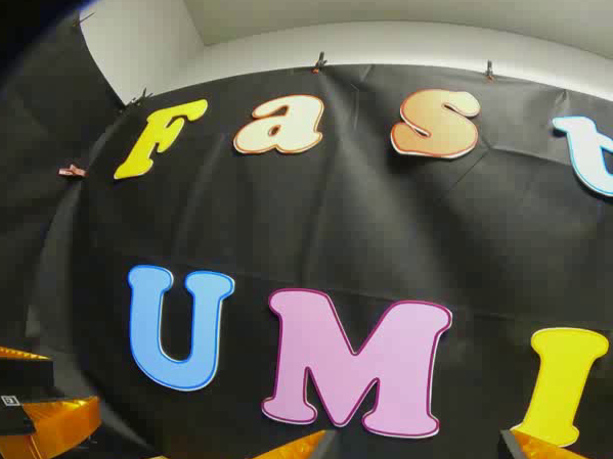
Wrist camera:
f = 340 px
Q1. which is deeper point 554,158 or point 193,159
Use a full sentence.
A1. Of the two, point 554,158 and point 193,159, the farther is point 193,159.

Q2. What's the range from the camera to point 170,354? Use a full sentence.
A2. The estimated depth of point 170,354 from the camera is 26.1 inches.

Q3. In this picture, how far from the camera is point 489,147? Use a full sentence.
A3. The range from the camera to point 489,147 is 25.7 inches.

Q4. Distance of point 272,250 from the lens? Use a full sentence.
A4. Seen from the camera, point 272,250 lies at a depth of 26.5 inches.

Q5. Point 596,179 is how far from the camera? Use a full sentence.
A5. Point 596,179 is at a depth of 21.6 inches.

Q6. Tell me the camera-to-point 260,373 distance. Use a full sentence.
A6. Measured from the camera, point 260,373 is 23.5 inches away.

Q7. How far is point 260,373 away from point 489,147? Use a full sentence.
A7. Going straight from point 260,373 to point 489,147 covers 29.4 inches.

